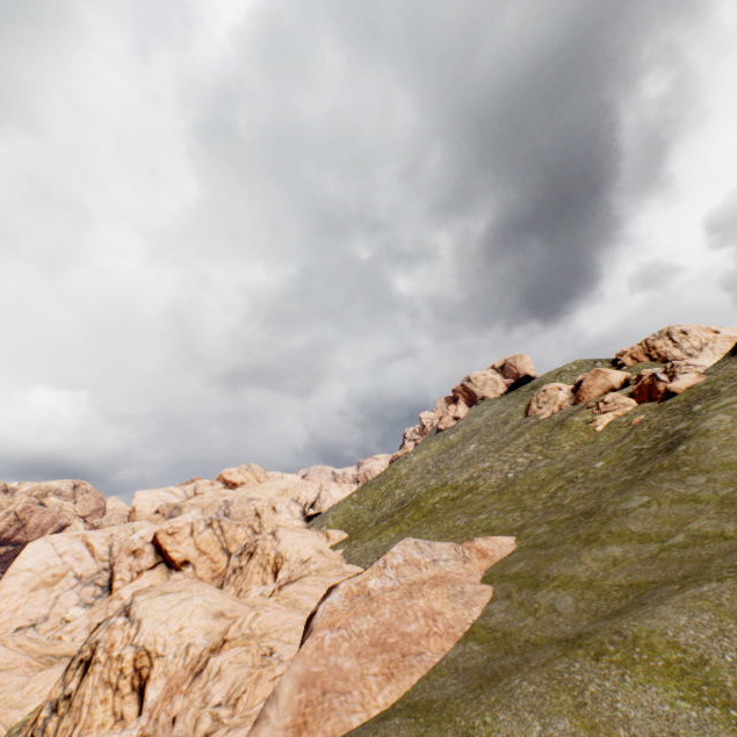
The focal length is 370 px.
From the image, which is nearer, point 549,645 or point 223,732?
point 549,645

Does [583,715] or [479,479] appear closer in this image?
[583,715]

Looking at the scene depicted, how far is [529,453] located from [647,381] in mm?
20251

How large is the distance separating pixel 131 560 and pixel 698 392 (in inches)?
3347

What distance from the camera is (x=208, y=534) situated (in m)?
69.6

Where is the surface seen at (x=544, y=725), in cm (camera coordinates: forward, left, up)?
(501, -239, -485)

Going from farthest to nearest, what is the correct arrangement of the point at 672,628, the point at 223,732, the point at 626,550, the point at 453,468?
1. the point at 453,468
2. the point at 626,550
3. the point at 223,732
4. the point at 672,628

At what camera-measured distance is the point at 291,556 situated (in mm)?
33735

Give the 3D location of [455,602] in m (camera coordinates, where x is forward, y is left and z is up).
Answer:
(12.58, -2.95, -7.99)

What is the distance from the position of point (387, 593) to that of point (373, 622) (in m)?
2.75

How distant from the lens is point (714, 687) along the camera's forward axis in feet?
15.7

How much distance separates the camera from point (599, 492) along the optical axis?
2064 cm

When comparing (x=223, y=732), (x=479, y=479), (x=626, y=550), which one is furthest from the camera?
(x=479, y=479)

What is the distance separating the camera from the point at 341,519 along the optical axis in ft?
241

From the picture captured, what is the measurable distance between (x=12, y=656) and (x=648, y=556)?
4818cm

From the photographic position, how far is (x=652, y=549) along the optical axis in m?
11.1

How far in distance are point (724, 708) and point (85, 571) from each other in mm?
93567

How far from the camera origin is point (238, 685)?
39.6 ft

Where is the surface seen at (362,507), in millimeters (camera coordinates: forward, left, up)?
(75956, 1168, -28741)

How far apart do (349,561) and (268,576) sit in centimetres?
787

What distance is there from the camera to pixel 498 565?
55.2 feet

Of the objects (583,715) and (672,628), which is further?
(672,628)

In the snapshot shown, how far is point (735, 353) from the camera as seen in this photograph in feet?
109
